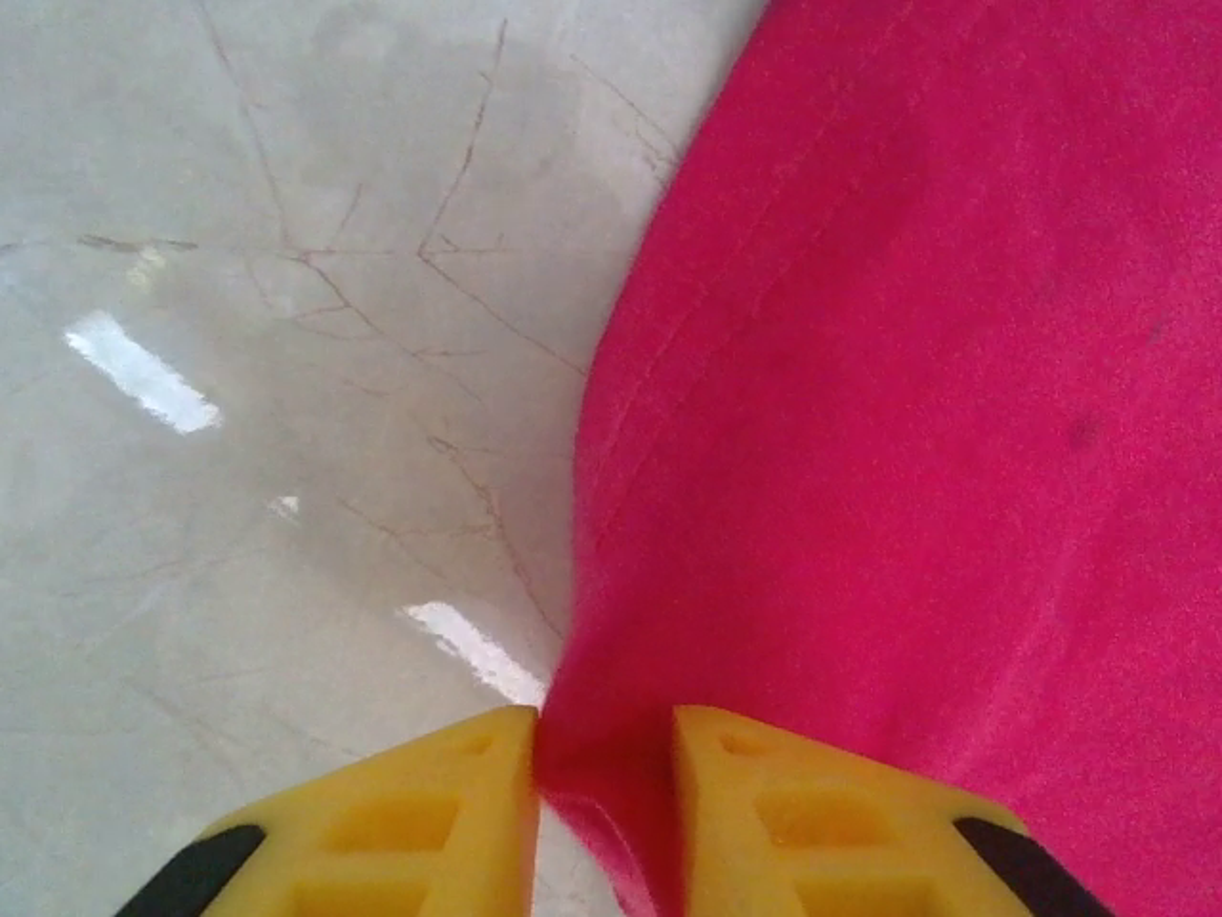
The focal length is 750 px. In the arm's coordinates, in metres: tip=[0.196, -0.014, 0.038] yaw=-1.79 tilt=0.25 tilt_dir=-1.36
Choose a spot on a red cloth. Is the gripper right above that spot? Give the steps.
Red cloth: pixel (902, 438)
Spot straight below the gripper: (603, 736)
Offset right in the picture ≈ 0.050 m
Offset up in the picture ≈ 0.031 m
Picture right, in the arm's axes = (cos(yaw), sin(yaw)) = (cos(-1.79), sin(-1.79)) = (-0.217, -0.976)
Picture up, in the arm's axes = (-sin(yaw), cos(yaw)) = (0.976, -0.217)
Move = offset right * picture right + offset up * picture up = 0.050 * (-0.217, -0.976) + 0.031 * (0.976, -0.217) = (0.019, -0.056) m
New position = tip + move = (0.196, -0.014) + (0.019, -0.056) = (0.215, -0.070) m
Distance to move = sqrt(0.019^2 + (-0.056)^2) = 0.059 m
Lined up (within 0.02 m)? 0.059 >= 0.02, so no
